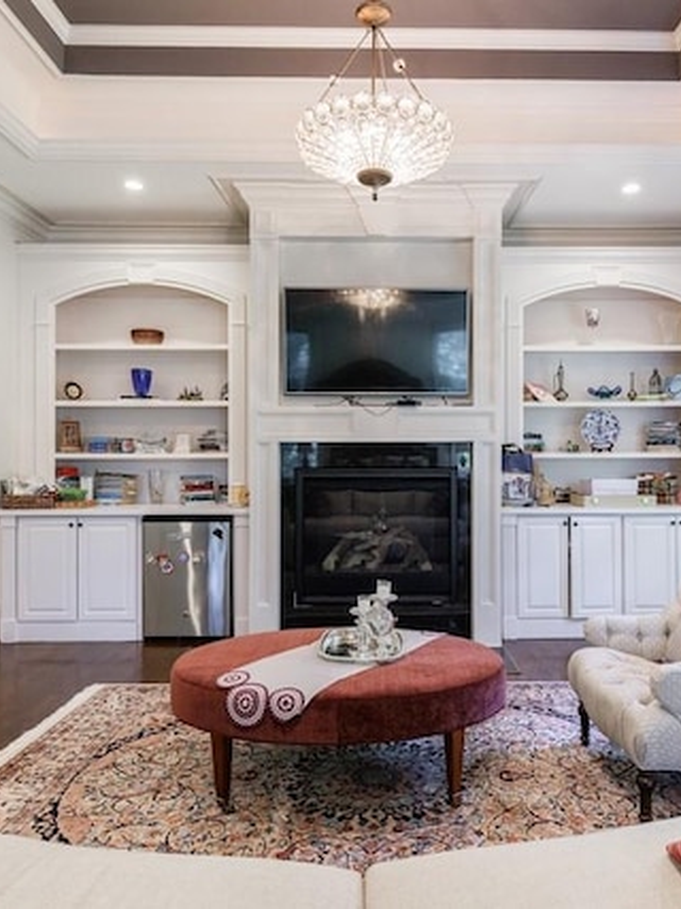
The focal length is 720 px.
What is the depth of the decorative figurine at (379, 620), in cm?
273.2
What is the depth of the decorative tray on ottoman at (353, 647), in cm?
271.9
